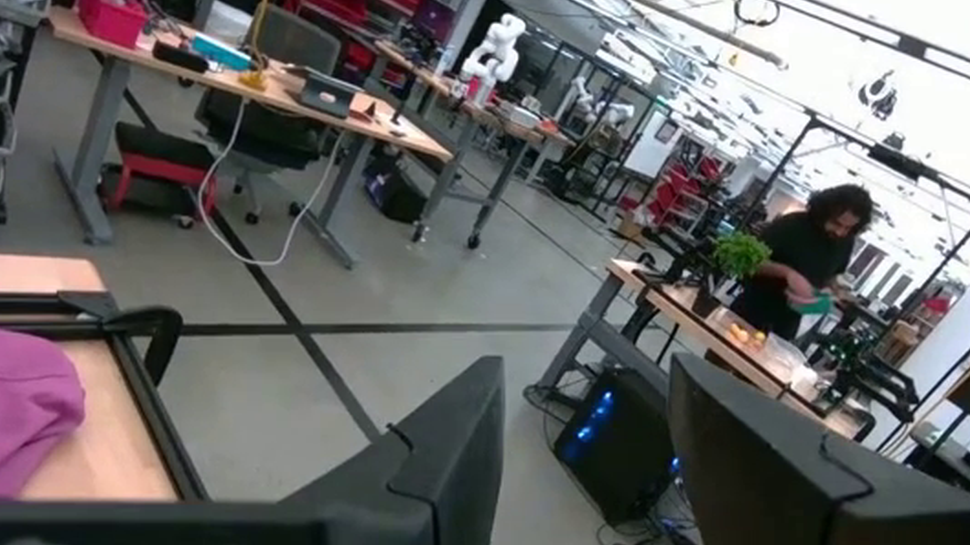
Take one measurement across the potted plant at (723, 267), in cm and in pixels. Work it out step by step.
Physical span ≈ 36.5 cm
Endpoints: (696, 295), (753, 238)
Span in the image = sqrt((753 - 696)^2 + (295 - 238)^2) = 81 px
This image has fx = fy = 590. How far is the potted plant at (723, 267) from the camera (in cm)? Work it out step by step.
Depth = focal length * physical span / span in the image = 590 * 36.5 / 81 = 265.9 cm
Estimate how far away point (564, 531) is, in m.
2.272
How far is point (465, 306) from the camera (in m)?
3.601
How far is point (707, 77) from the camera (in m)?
5.265
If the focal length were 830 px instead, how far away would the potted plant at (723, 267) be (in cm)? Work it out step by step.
Depth = focal length * physical span / span in the image = 830 * 36.5 / 81 = 374.0 cm
